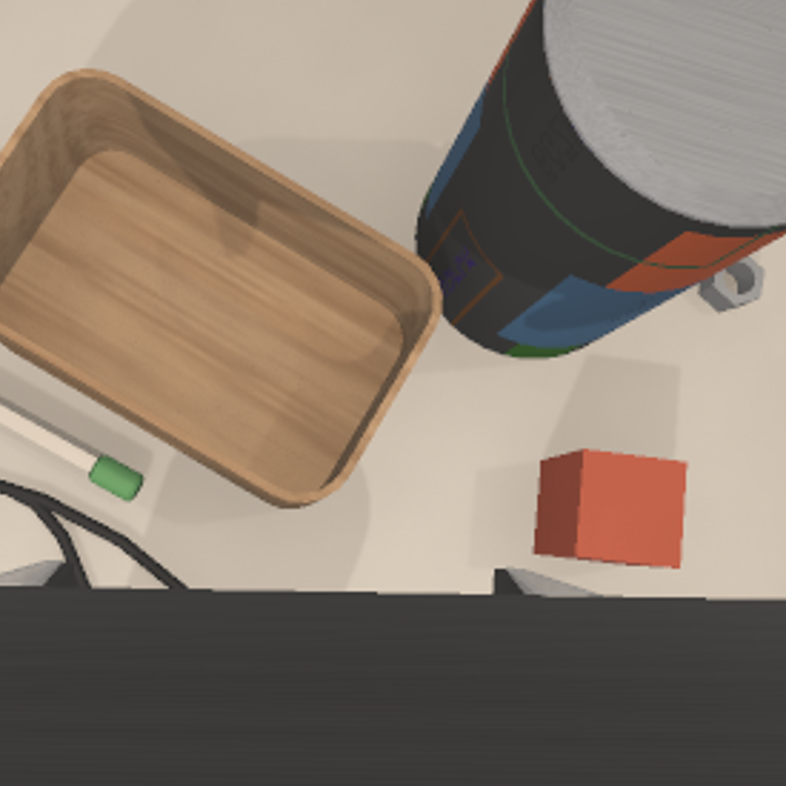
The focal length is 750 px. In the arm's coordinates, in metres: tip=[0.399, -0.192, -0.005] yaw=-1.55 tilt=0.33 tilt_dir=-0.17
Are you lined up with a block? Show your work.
Block: at (610, 510)
Where the gripper would land: (266, 565)
Gap right in the picture: about 0.093 m
Gap up in the picture: about 0.018 m
Picture right, in the arm's axes = (cos(yaw), sin(yaw)) = (cos(-1.55), sin(-1.55)) = (0.021, -1.000)
Picture up, in the arm's axes = (-sin(yaw), cos(yaw)) = (1.000, 0.021)
Move = gap right * picture right + gap up * picture up = 0.093 * (0.021, -1.000) + 0.018 * (1.000, 0.021) = (0.020, -0.093) m
New position = tip + move = (0.399, -0.192) + (0.020, -0.093) = (0.419, -0.285) m
Distance to move = sqrt(0.020^2 + (-0.093)^2) = 0.095 m
Lined up (within 0.02 m)? 0.095 >= 0.02, so no
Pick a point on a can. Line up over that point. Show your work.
Can: at (667, 121)
Where the gripper would land: (266, 565)
Gap right in the picture: about 0.066 m
Gap up in the picture: about 0.083 m
Picture right, in the arm's axes = (cos(yaw), sin(yaw)) = (cos(-1.55), sin(-1.55)) = (0.021, -1.000)
Picture up, in the arm's axes = (-sin(yaw), cos(yaw)) = (1.000, 0.021)
Move = gap right * picture right + gap up * picture up = 0.066 * (0.021, -1.000) + 0.083 * (1.000, 0.021) = (0.084, -0.064) m
New position = tip + move = (0.399, -0.192) + (0.084, -0.064) = (0.483, -0.256) m
Distance to move = sqrt(0.084^2 + (-0.064)^2) = 0.106 m
Lined up before the move (within 0.02 m)? 0.106 >= 0.02, so no
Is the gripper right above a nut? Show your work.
Nut: at (744, 278)
Where the gripper would land: (266, 565)
Gap right in the picture: about 0.154 m
Gap up in the picture: about 0.096 m
Picture right, in the arm's axes = (cos(yaw), sin(yaw)) = (cos(-1.55), sin(-1.55)) = (0.021, -1.000)
Picture up, in the arm's axes = (-sin(yaw), cos(yaw)) = (1.000, 0.021)
Move = gap right * picture right + gap up * picture up = 0.154 * (0.021, -1.000) + 0.096 * (1.000, 0.021) = (0.099, -0.152) m
New position = tip + move = (0.399, -0.192) + (0.099, -0.152) = (0.498, -0.344) m
Distance to move = sqrt(0.099^2 + (-0.152)^2) = 0.181 m
Lined up (within 0.02 m)? 0.181 >= 0.02, so no
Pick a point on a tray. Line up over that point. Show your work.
Tray: at (190, 287)
Where the gripper would land: (266, 565)
Gap right in the picture: about -0.026 m
Gap up in the picture: about 0.087 m
Picture right, in the arm's axes = (cos(yaw), sin(yaw)) = (cos(-1.55), sin(-1.55)) = (0.021, -1.000)
Picture up, in the arm's axes = (-sin(yaw), cos(yaw)) = (1.000, 0.021)
Move = gap right * picture right + gap up * picture up = -0.026 * (0.021, -1.000) + 0.087 * (1.000, 0.021) = (0.086, 0.028) m
New position = tip + move = (0.399, -0.192) + (0.086, 0.028) = (0.485, -0.164) m
Distance to move = sqrt(0.086^2 + 0.028^2) = 0.090 m
Lined up before the move (within 0.02 m)? 0.090 >= 0.02, so no
